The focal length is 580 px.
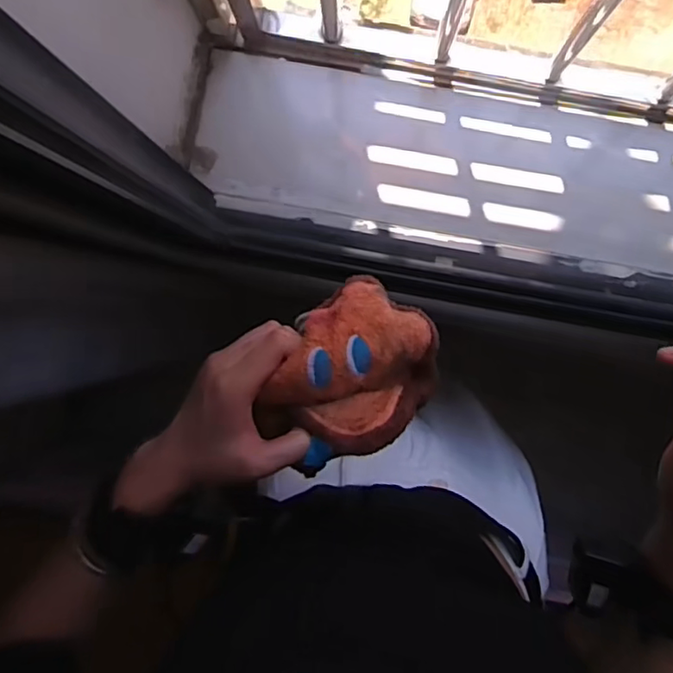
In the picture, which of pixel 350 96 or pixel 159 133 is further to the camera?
pixel 350 96

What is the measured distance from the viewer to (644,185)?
625 millimetres

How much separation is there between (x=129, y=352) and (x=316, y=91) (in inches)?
15.22

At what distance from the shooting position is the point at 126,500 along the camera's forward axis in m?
0.38

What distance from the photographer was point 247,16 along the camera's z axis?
587 millimetres

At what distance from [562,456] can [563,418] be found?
83mm

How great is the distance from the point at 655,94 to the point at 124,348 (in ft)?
2.16

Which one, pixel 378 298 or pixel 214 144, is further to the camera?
pixel 214 144

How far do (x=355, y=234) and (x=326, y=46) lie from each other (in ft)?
0.66

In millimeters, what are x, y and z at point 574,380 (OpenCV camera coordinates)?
(460, 84, 1120)

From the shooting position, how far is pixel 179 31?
1.798ft

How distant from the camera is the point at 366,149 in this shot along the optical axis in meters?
0.64

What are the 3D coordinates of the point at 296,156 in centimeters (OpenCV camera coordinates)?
(-4.5, -20.0, 64.5)

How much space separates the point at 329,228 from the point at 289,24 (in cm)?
21.5

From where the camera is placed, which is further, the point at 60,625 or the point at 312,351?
the point at 60,625

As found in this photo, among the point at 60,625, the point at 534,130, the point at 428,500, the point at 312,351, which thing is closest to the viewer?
the point at 312,351

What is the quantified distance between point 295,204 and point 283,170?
0.149ft

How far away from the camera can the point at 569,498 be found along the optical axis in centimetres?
118.7

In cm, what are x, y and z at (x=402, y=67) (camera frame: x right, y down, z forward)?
(7.1, -29.1, 62.6)

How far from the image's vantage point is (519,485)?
647 mm

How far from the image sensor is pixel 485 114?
2.079 feet

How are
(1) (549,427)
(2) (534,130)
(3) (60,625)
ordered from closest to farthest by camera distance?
(3) (60,625) < (2) (534,130) < (1) (549,427)

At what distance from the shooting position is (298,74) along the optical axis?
0.65 metres
